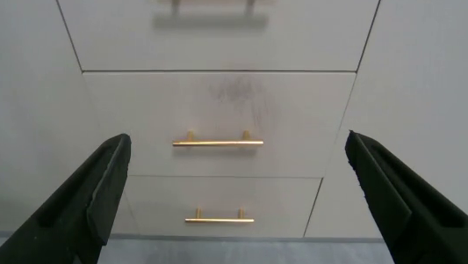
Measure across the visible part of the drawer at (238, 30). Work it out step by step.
Real size ≈ 39.0 cm
Edge pixels: (69, 30), (368, 30)
Size in the image = 368 - 69 = 299 px
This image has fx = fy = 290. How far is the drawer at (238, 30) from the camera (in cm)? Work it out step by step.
Depth = focal length × real size / size in the image = 290 × 39.0 / 299 = 37.8 cm
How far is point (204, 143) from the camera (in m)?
0.501
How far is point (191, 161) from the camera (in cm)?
55.4
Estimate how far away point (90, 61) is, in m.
0.406
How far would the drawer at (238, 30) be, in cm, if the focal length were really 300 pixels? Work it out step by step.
Depth = focal length × real size / size in the image = 300 × 39.0 / 299 = 39.1 cm
